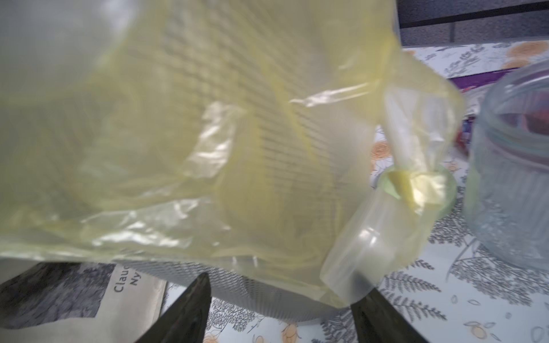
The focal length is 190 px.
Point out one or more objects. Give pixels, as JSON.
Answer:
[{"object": "wider ribbed jar", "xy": [511, 177]}, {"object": "whitish translucent lid", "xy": [356, 257]}]

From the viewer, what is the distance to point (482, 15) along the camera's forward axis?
15.59 inches

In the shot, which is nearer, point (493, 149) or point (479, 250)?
point (493, 149)

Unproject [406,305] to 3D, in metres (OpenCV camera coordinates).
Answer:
(0.119, 0.117, 0.178)

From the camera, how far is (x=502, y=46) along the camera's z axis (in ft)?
1.050

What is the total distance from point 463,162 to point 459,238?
96 millimetres

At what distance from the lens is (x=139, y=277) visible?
31.5 centimetres

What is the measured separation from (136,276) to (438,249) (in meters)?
0.416

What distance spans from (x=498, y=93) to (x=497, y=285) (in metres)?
0.147

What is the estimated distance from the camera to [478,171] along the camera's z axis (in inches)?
5.17

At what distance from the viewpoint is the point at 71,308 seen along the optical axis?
0.245m

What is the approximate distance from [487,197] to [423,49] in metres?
0.436

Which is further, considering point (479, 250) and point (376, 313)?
point (479, 250)

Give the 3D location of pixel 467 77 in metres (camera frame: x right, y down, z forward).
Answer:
(0.272, -0.125, 0.275)

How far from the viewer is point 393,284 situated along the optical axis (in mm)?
192

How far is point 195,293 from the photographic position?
76 mm

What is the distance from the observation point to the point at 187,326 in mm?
71
